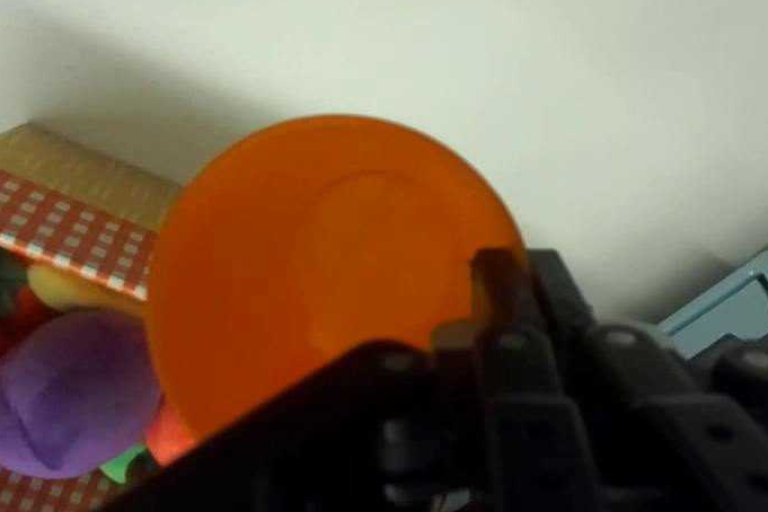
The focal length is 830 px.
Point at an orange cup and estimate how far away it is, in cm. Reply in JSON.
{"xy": [326, 231], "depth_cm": 18.8}
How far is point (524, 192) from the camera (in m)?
0.399
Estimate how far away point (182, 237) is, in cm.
17.9
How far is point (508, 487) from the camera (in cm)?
8.8
